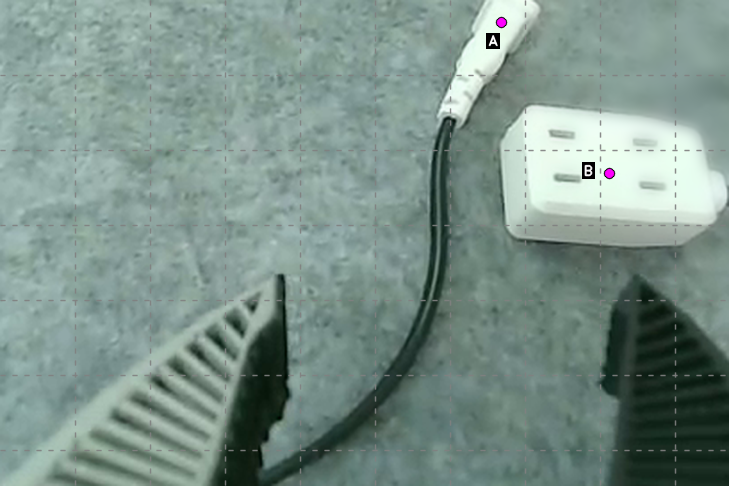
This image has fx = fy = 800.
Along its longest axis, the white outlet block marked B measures 5.6 cm.
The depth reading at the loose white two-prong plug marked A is 20.9 cm.
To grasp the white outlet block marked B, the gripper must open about 3.1 cm.
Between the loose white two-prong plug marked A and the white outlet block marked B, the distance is 5.0 cm.
